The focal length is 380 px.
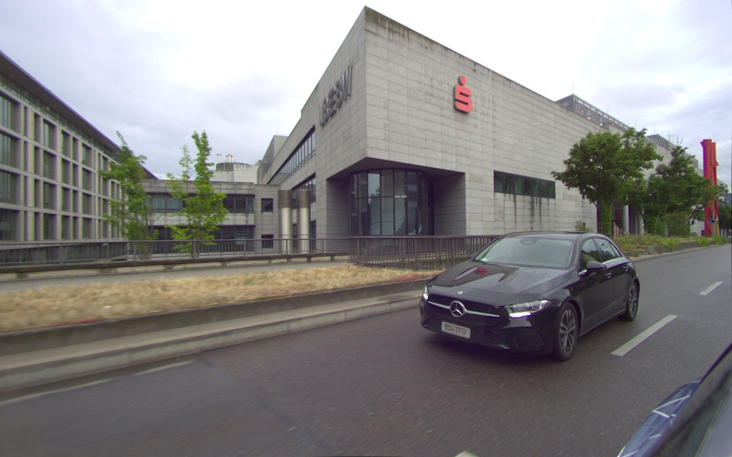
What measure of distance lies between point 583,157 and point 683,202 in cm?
2303

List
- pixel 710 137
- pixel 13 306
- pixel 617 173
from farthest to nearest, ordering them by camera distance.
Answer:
pixel 710 137 > pixel 617 173 > pixel 13 306

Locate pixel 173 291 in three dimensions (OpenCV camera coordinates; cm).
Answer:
(-353, 122, 713)

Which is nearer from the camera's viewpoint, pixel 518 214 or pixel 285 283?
pixel 285 283

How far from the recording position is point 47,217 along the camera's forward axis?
47756mm

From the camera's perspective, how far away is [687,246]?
972 inches

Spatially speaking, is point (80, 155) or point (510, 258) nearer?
point (510, 258)

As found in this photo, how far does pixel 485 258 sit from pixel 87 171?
7141cm

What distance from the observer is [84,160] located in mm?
59076

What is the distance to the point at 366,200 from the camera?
83.6ft

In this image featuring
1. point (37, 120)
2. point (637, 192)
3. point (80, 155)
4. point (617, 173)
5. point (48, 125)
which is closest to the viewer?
point (617, 173)

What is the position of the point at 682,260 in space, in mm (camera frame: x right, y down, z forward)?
(13528, 1473, 15918)

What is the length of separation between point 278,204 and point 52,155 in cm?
4440

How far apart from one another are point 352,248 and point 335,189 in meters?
14.3

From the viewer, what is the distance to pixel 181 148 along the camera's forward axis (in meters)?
19.4

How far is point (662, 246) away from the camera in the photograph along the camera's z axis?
20.4 metres

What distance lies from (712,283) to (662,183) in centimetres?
3089

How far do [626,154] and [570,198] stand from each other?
425 inches

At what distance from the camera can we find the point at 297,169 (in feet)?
123

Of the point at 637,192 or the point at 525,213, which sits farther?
the point at 637,192

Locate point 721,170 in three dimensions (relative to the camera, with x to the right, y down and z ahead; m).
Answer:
(59.33, -8.60, 62.30)

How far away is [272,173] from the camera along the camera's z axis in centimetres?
5769

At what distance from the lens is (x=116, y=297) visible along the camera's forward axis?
6316 millimetres
